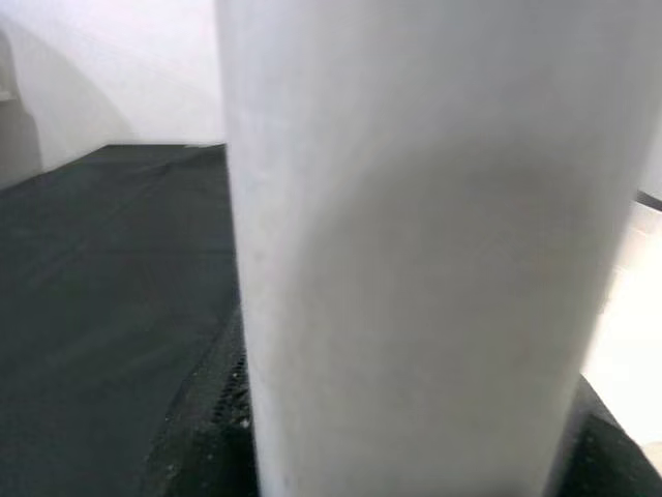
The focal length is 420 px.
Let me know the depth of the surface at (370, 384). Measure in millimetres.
60

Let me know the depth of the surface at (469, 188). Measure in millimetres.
49

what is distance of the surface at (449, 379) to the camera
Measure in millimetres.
59

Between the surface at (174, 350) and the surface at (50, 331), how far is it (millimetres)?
81

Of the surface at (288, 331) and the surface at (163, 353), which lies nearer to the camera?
surface at (288, 331)

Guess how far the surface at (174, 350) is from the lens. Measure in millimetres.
241

